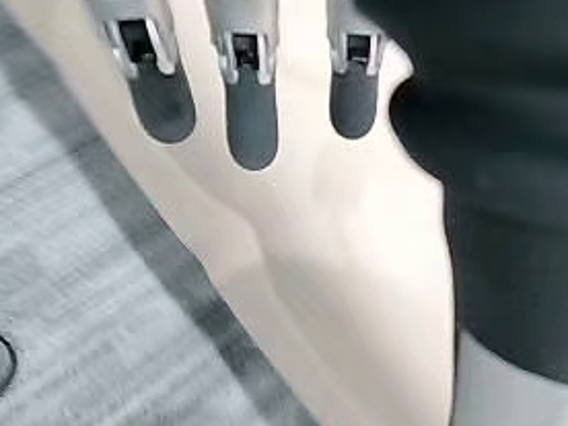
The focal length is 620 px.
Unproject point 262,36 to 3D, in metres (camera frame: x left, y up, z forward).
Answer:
(0.005, 0.041, 0.151)

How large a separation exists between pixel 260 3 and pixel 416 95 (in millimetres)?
87

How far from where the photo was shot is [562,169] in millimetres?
50

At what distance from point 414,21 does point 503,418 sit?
41 millimetres

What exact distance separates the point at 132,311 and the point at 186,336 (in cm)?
5.8

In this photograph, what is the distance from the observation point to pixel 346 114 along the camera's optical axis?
183 millimetres

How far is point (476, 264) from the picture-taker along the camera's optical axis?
6.0 cm

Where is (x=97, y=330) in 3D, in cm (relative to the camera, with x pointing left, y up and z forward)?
(18.0, -11.5, 62.3)

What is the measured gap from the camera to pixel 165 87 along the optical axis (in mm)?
164

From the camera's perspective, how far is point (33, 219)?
2.072ft

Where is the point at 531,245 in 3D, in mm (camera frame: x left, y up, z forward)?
(-23, -3, 54)

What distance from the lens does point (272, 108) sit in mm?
180

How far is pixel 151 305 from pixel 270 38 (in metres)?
0.523

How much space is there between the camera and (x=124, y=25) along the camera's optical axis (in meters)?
0.141

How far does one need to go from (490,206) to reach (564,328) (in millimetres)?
14

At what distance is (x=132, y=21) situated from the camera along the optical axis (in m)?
0.140

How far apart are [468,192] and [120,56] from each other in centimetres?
11.6

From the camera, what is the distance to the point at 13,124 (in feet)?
2.128
